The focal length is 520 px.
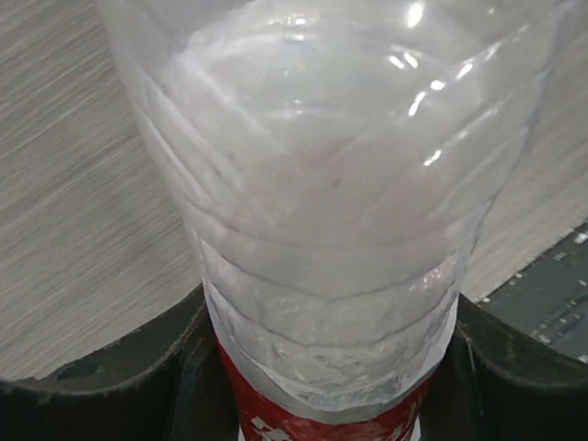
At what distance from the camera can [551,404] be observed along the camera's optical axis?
0.049m

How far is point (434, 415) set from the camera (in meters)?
0.105

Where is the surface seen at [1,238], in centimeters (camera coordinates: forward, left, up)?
(33.7, 18.1, -1.1)

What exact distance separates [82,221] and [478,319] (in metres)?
0.298

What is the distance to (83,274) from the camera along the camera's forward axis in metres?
0.342

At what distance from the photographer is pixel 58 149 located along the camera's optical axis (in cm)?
33.7

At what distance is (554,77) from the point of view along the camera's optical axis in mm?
363

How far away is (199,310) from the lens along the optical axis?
0.108 metres

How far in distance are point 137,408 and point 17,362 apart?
12.68 inches

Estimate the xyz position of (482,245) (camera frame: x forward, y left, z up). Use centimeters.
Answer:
(36.3, -13.6, -1.8)

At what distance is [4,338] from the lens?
34.0 cm

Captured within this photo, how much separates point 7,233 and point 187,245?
10.9cm

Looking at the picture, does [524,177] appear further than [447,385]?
Yes

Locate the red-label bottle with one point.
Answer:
(334, 221)

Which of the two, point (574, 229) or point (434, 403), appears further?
point (574, 229)

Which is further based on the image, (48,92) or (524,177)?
(524,177)

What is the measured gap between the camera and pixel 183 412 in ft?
0.275

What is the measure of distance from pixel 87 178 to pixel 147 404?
29.7 cm
